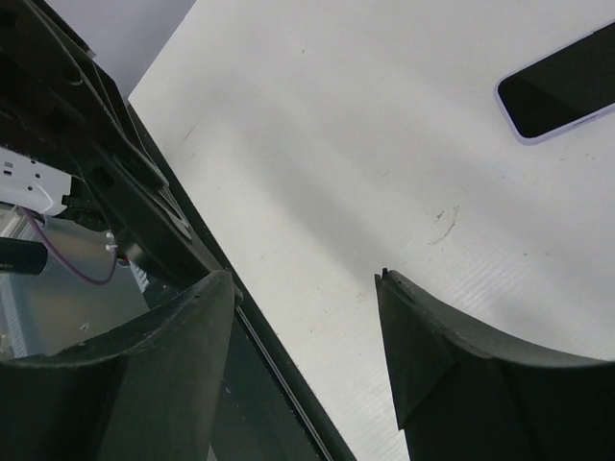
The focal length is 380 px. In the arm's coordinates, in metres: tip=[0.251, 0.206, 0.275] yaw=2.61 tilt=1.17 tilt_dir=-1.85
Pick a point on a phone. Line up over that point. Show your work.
Phone: at (567, 88)
Going straight down, the gripper lands at: (439, 300)
Offset right in the image ≈ 0.127 m
Offset up in the image ≈ 0.186 m
Image right, in the arm's axes = (cos(yaw), sin(yaw)) = (cos(2.61), sin(2.61)) = (-0.862, 0.507)
Image up, in the arm's axes = (-sin(yaw), cos(yaw)) = (-0.507, -0.862)
Move = offset right × image right + offset up × image up = 0.127 × (-0.862, 0.507) + 0.186 × (-0.507, -0.862) = (-0.204, -0.096) m
Goal = tip + move = (0.251, 0.206) + (-0.204, -0.096) = (0.047, 0.110) m
Length of the move = √((-0.204)² + (-0.096)²) = 0.225 m
Already lined up (within 0.02 m)? 0.225 ≥ 0.02, so no
